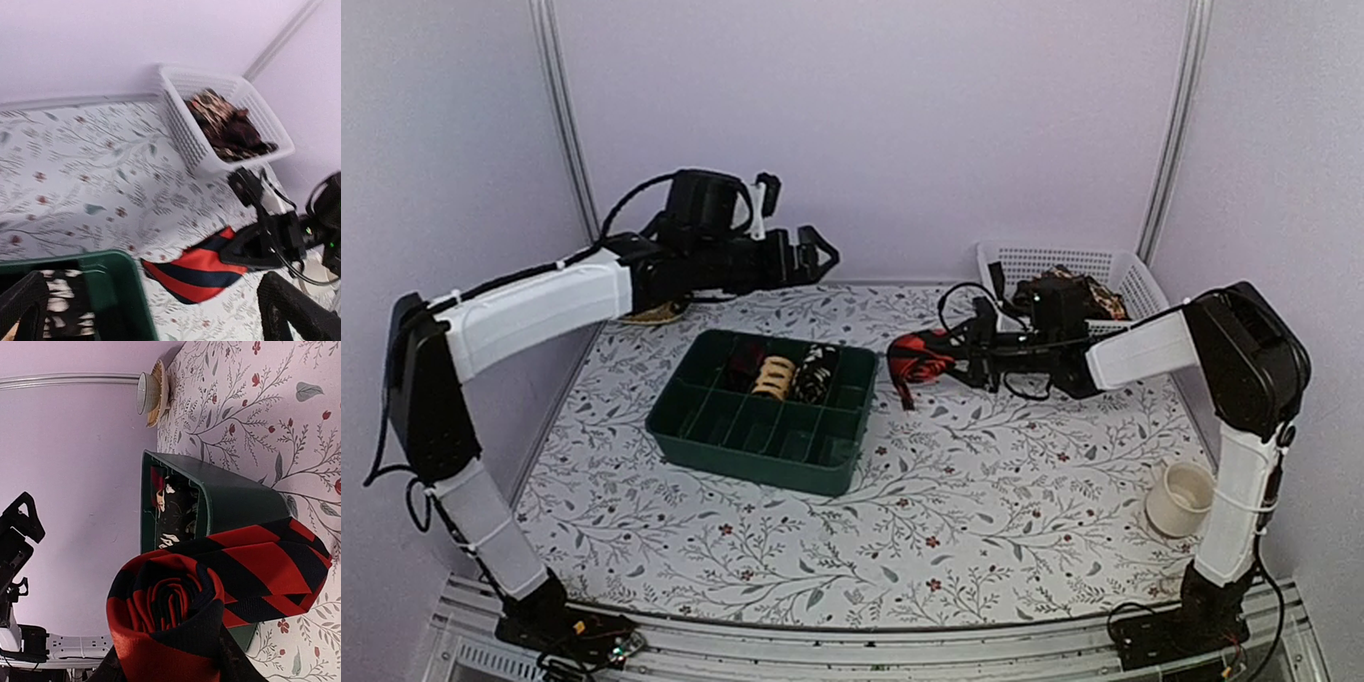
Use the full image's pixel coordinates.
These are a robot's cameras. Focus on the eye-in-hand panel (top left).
How distant is the white basket at (187, 130) from the gripper fingertips? Measure in cm. Round it.

39 centimetres.

